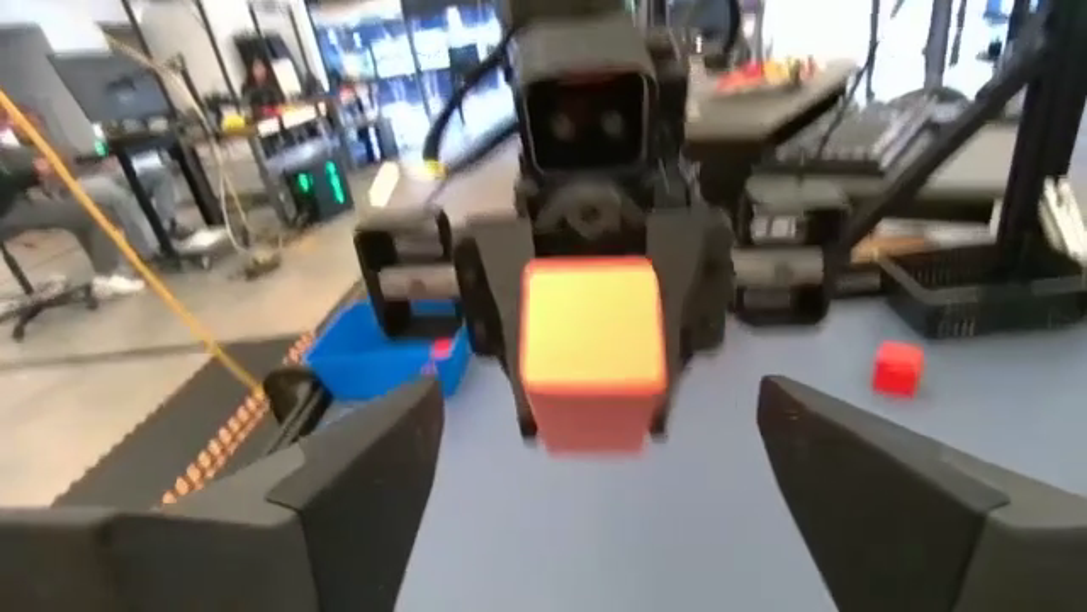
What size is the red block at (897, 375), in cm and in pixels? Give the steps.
Real span ≈ 4.2 cm
Endpoints: (894, 395), (902, 344)
Span in pixels = √((902 − 894)² + (395 − 344)²) = 52 px
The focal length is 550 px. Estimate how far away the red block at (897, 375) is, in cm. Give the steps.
Distance = focal length × real span / span in pixels = 550 × 4.2 / 52 = 44.4 cm
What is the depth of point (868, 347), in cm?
50.6
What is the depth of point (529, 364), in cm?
12.1
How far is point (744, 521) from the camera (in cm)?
36.1
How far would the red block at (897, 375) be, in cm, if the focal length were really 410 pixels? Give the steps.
Distance = focal length × real span / span in pixels = 410 × 4.2 / 52 = 33.1 cm
